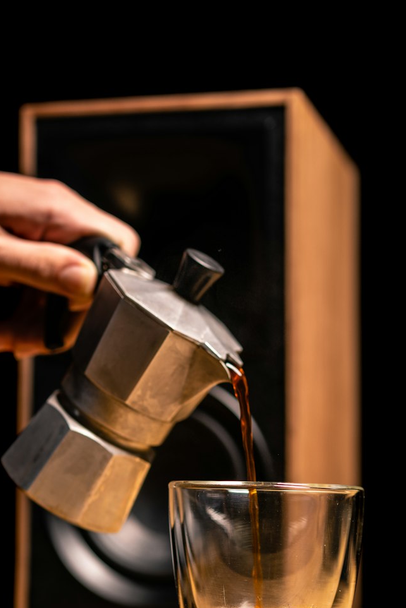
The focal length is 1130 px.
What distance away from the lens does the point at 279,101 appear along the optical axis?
1.02 meters

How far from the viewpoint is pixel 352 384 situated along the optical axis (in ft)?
4.48

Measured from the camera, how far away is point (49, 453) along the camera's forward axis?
0.70m

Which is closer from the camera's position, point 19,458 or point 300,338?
point 19,458

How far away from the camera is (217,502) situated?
2.06 ft

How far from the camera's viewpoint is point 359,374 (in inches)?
55.0

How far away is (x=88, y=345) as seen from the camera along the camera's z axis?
2.34 ft

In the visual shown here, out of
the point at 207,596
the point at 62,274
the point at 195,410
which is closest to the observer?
the point at 207,596

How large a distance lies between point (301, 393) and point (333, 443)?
8.8 inches

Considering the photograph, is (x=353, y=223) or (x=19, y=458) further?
(x=353, y=223)

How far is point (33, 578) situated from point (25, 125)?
1.39 feet

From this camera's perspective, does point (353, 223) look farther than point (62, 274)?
Yes

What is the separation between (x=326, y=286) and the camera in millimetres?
1148

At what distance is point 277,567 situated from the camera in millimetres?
622

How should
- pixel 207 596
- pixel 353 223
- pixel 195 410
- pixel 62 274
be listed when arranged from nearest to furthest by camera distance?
pixel 207 596 < pixel 62 274 < pixel 195 410 < pixel 353 223

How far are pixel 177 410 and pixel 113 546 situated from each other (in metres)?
0.33

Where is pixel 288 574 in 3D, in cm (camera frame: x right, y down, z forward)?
(5, 15, 62)

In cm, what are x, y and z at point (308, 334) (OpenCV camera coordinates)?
(10, 3, 103)

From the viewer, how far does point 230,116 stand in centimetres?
103

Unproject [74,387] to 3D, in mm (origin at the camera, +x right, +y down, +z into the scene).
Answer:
(-83, 54, 727)

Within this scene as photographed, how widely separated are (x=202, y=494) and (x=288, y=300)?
0.38 metres

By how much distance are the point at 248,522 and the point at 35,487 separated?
0.15 metres

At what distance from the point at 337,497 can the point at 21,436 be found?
213 millimetres
